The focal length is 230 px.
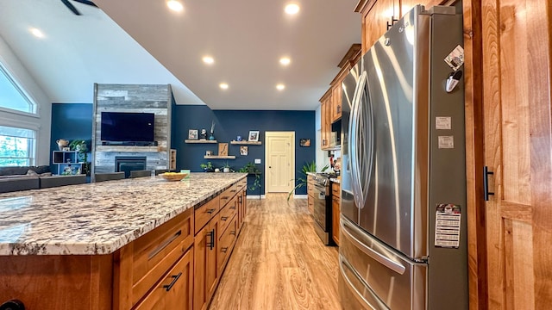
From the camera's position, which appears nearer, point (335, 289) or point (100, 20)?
point (335, 289)

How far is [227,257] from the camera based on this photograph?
237 centimetres

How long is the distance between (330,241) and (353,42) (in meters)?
2.55

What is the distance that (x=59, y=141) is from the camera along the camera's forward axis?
21.5ft

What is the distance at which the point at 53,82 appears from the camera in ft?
21.2

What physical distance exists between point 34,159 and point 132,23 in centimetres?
657

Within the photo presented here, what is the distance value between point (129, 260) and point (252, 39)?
9.11 feet

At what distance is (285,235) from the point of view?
3400 mm

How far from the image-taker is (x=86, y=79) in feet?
21.1

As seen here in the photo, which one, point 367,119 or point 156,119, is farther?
point 156,119

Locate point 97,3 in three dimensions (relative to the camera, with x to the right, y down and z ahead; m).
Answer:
(-1.69, -1.44, 2.20)

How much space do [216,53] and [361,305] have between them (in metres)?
3.25

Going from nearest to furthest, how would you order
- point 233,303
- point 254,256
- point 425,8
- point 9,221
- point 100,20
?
point 9,221
point 425,8
point 233,303
point 254,256
point 100,20

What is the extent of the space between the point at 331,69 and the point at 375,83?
2742 millimetres

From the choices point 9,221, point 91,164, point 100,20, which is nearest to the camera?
point 9,221

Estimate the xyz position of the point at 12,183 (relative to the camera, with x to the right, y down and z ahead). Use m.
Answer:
(-1.78, 0.20, 1.57)

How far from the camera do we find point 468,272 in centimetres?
93

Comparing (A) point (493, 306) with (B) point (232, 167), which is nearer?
(A) point (493, 306)

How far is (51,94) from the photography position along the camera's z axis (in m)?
6.73

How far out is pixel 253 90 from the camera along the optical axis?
5.04 metres

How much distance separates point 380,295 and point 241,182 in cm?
261

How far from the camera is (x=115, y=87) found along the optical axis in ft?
21.7

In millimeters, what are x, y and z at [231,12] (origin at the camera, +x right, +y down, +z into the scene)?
(-445, -1429, 2328)
